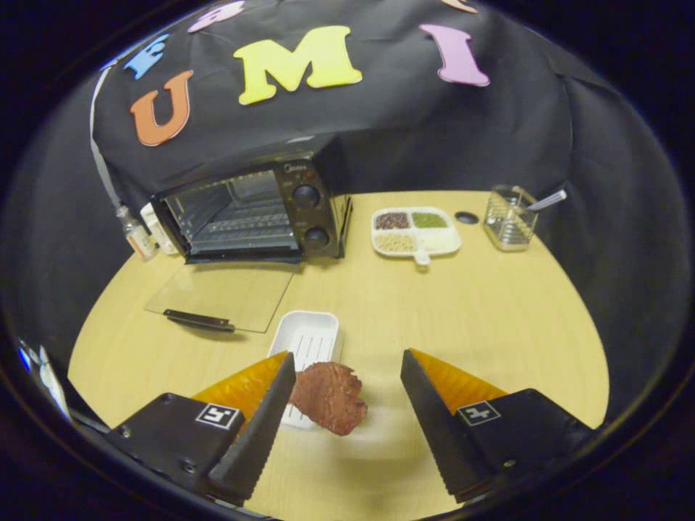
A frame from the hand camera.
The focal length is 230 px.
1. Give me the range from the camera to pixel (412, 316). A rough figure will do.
~27 centimetres.
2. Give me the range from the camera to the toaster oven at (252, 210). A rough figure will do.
~48 centimetres.
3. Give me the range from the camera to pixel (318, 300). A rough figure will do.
~32 centimetres.
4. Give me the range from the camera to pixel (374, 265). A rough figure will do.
~36 centimetres.
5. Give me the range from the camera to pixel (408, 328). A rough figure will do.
~26 centimetres.
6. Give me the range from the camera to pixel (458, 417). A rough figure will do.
~6 centimetres.
